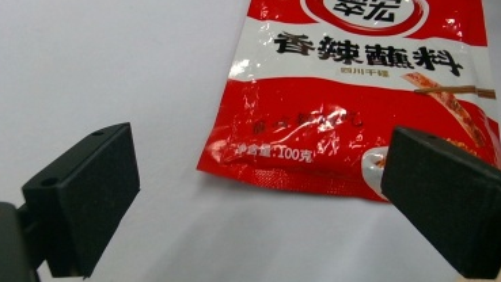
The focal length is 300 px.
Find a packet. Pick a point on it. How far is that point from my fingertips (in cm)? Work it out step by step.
Where the fingertips would meet: at (266, 151), depth: about 11.2 cm
Packet: at (360, 86), depth: about 16.0 cm
Ahead = object depth - fingertip depth = 16.0 - 11.2 = 4.8 cm
Right of the fingertips: about 5.5 cm
Down from the fingertips: about -3.5 cm
Distance = sqrt(ahead^2 + right^2 + down^2) = sqrt(4.8^2 + 5.5^2 + (-3.5)^2) = 8.1 cm
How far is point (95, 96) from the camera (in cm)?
18.1
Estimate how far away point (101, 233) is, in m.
0.08
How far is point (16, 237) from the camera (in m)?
0.06
